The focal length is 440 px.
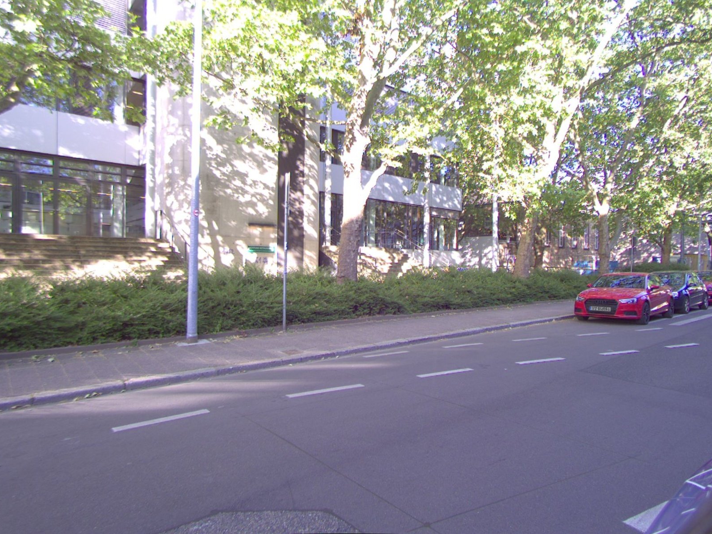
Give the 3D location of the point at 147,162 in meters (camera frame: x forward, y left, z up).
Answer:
(15.98, 7.64, 3.69)

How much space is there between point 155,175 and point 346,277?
10371 millimetres

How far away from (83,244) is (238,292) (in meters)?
7.61

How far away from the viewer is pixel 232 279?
942 cm

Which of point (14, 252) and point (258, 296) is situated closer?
point (258, 296)

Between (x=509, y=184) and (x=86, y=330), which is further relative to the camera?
(x=509, y=184)

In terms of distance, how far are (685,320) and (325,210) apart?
47.5 feet

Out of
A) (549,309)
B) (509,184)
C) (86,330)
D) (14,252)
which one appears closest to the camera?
(86,330)

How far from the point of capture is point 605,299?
40.7 feet

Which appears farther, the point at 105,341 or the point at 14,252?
the point at 14,252

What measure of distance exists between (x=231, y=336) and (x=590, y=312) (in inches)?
393

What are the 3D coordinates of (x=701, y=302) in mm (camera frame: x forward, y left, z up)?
(16272, -12472, -1222)

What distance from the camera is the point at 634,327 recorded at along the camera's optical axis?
1135cm

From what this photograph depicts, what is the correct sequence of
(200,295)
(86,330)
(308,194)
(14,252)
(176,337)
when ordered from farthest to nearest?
(308,194), (14,252), (200,295), (176,337), (86,330)

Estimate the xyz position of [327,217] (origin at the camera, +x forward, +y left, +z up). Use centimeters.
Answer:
(2140, 138, 233)

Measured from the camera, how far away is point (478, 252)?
44305mm

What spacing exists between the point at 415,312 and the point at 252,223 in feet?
27.6

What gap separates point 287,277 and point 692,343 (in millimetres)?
8843

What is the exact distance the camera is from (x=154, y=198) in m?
16.2

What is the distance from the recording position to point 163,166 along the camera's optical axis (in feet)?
54.6

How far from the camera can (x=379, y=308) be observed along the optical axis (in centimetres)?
1168

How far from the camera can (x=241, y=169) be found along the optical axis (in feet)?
56.8

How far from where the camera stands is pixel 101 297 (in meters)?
7.69
